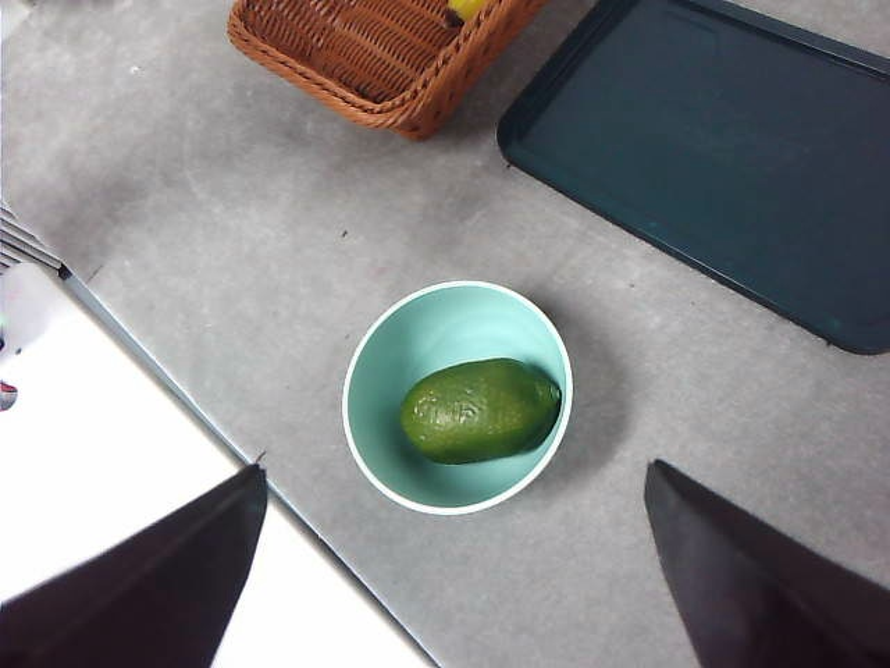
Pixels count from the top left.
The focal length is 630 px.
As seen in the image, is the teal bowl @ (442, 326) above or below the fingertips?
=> above
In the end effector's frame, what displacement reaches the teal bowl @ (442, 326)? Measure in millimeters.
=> 8 millimeters to the left, 54 millimeters down and 231 millimeters forward
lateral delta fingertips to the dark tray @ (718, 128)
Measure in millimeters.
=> 157 millimeters to the right
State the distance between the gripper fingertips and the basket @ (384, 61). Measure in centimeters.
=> approximately 41.3 centimeters
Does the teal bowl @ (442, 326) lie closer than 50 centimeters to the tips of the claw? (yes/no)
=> yes
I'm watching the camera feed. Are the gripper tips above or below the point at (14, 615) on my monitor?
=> above
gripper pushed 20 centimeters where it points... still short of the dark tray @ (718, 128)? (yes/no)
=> yes
